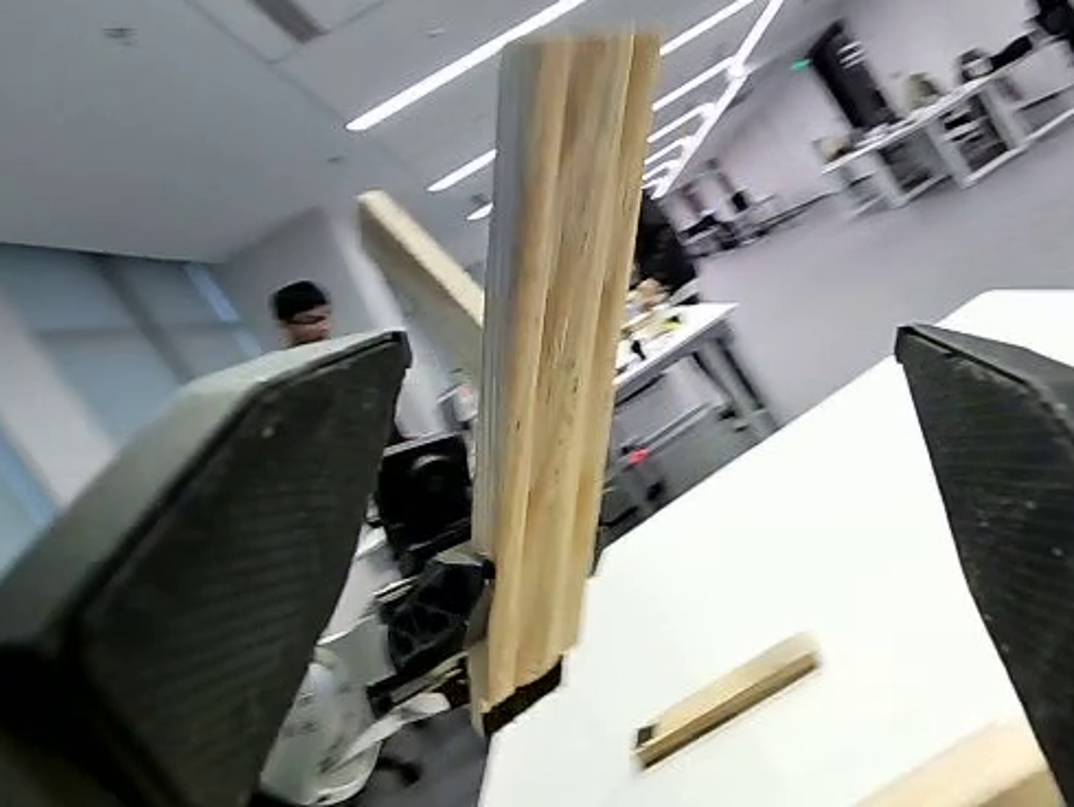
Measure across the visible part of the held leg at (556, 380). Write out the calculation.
Physical size ≈ 4.1 cm
Opposite edges: (476, 372), (611, 387)
Size in the image = √((611 − 476)² + (387 − 372)²) = 136 px
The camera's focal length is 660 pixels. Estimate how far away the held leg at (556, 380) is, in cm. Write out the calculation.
Distance = focal length × physical size ÷ size in the image = 660 × 4.1 ÷ 136 = 19.9 cm
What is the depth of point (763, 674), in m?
0.43
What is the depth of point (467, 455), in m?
0.28
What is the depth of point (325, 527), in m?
0.07
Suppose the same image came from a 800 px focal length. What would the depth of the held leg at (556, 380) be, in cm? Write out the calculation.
Distance = focal length × physical size ÷ size in the image = 800 × 4.1 ÷ 136 = 24.1 cm
